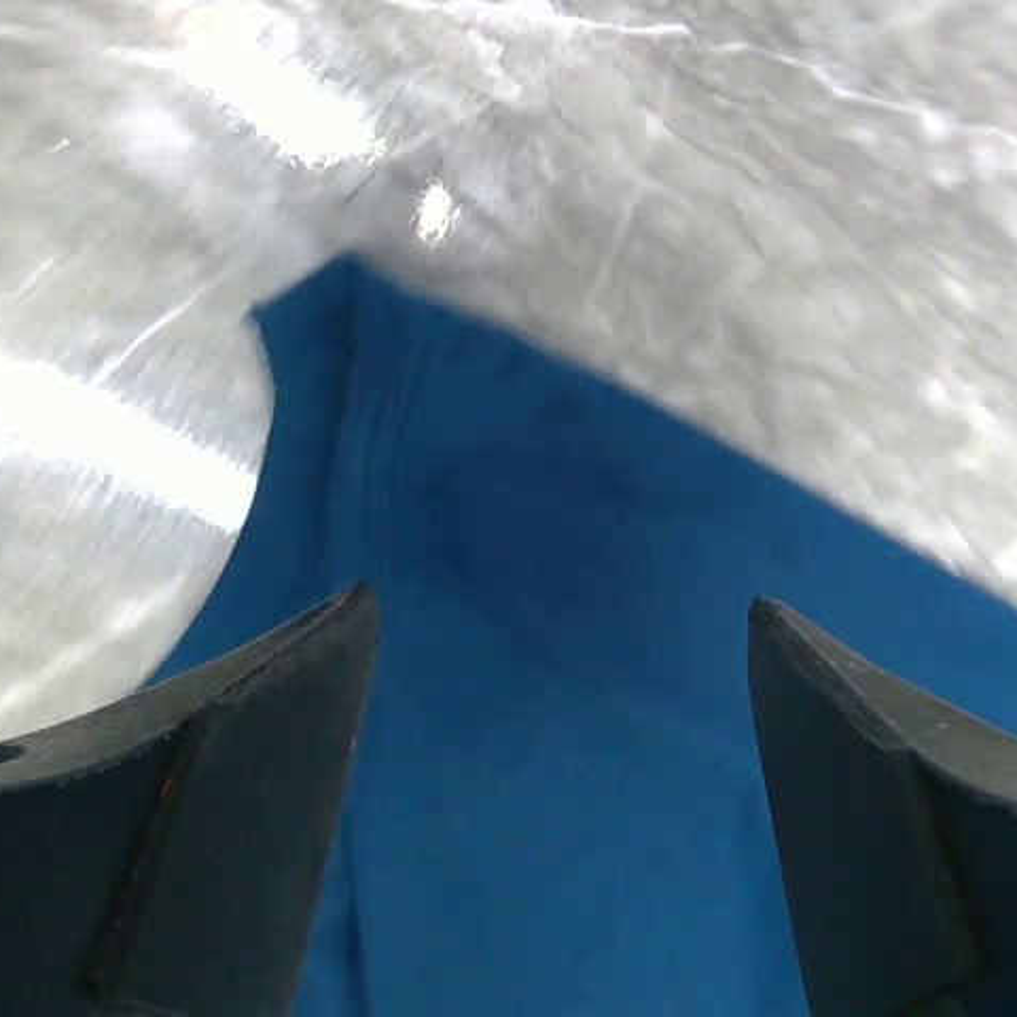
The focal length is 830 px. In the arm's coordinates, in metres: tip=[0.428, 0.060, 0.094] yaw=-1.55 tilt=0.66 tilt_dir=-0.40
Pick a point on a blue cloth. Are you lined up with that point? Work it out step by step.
Blue cloth: at (556, 852)
Spot straight below the gripper: (487, 503)
Gap right in the image ≈ 0.019 m
Gap up in the image ≈ -0.115 m
Image right, in the arm's axes = (cos(yaw), sin(yaw)) = (cos(-1.55), sin(-1.55)) = (0.021, -1.000)
Image up, in the arm's axes = (-sin(yaw), cos(yaw)) = (1.000, 0.021)
Move = gap right · image right + gap up · image up = 0.019 · (0.021, -1.000) + (-0.115) · (1.000, 0.021) = (-0.115, -0.021) m
Goal = tip + move = (0.428, 0.060) + (-0.115, -0.021) = (0.313, 0.039) m
Length of the move = √((-0.115)² + (-0.021)²) = 0.117 m
Lined up (within 0.02 m)? 0.117 ≥ 0.02, so no
